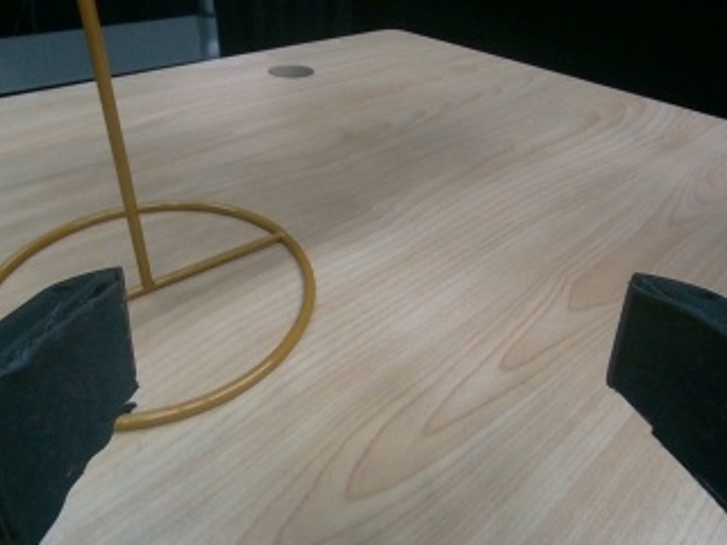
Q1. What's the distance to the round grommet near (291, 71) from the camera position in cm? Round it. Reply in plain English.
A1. Approximately 53 cm.

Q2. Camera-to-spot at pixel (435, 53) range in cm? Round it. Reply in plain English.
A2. It's 62 cm away.

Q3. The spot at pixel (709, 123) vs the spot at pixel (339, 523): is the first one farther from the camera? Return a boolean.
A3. True

